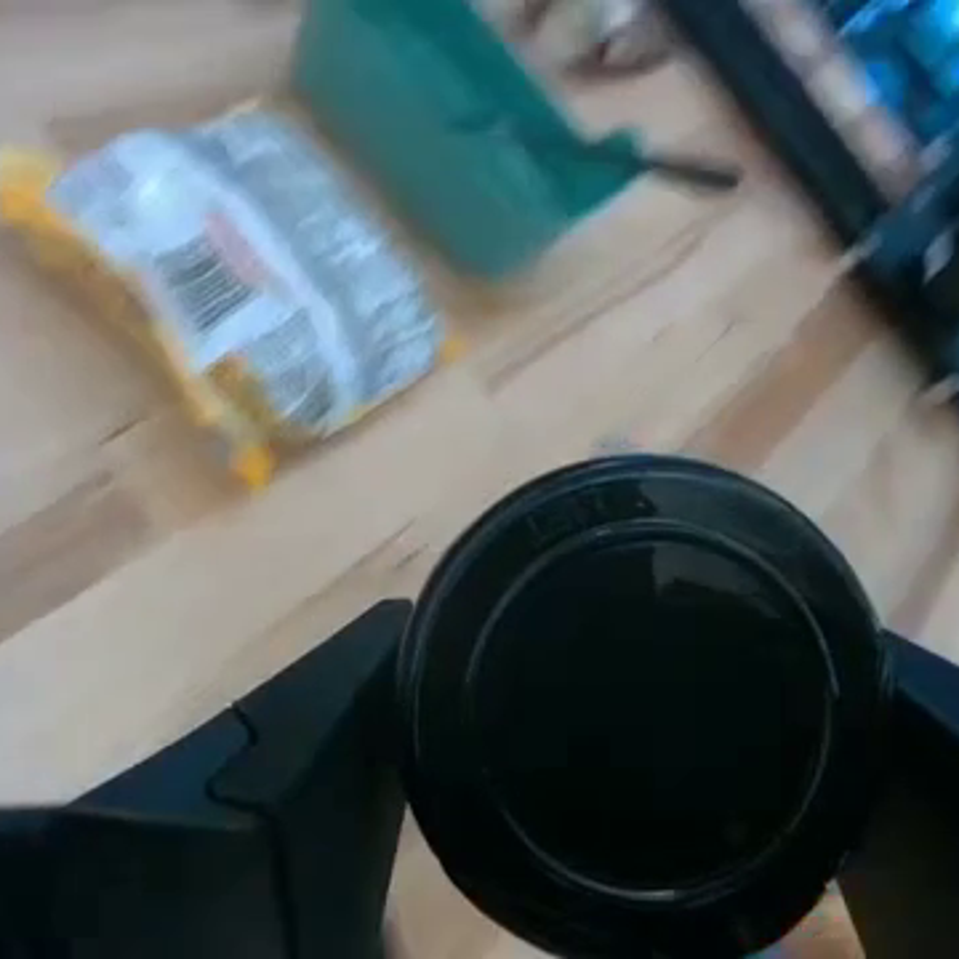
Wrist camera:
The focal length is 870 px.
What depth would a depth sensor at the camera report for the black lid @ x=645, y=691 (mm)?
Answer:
79
